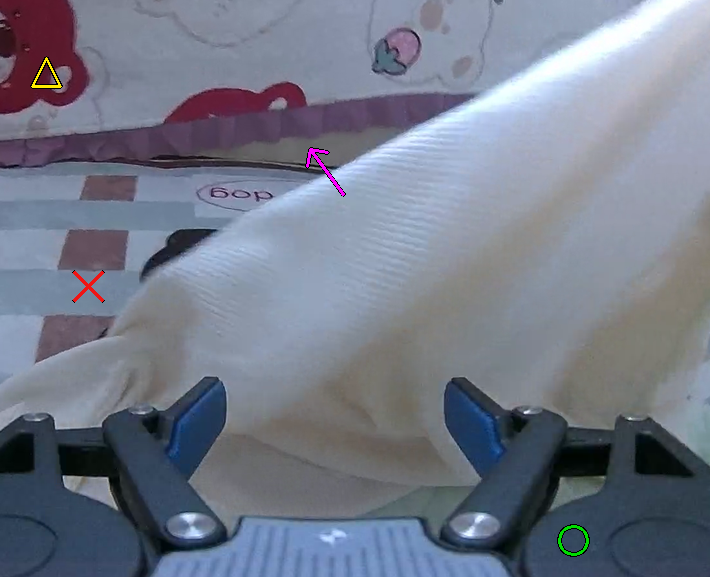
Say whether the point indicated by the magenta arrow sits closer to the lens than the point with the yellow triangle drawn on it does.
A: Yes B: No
B
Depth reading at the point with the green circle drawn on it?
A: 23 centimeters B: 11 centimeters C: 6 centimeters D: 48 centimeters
C
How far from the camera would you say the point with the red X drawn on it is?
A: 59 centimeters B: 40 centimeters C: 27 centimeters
B
